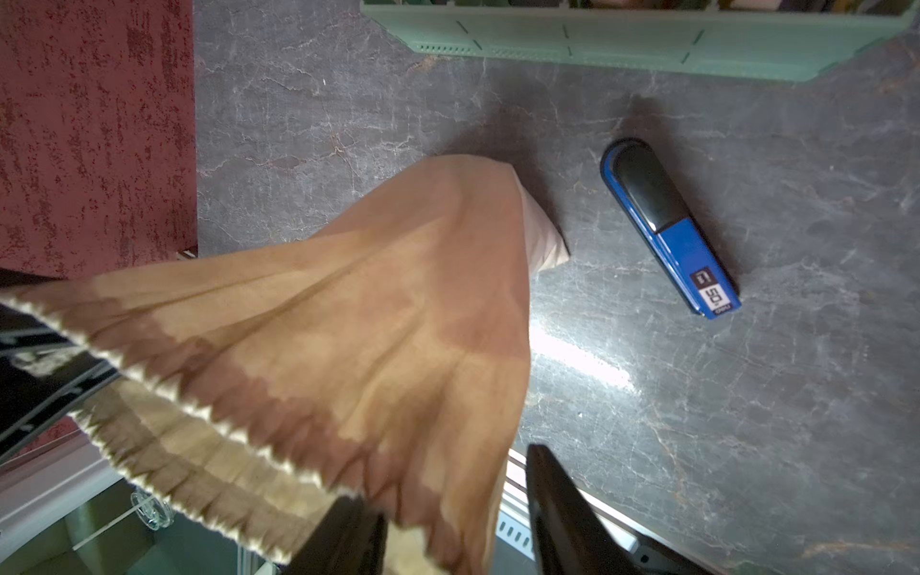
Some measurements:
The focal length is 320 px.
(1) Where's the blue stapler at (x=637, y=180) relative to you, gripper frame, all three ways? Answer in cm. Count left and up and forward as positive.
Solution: -13.1, 4.4, 17.9
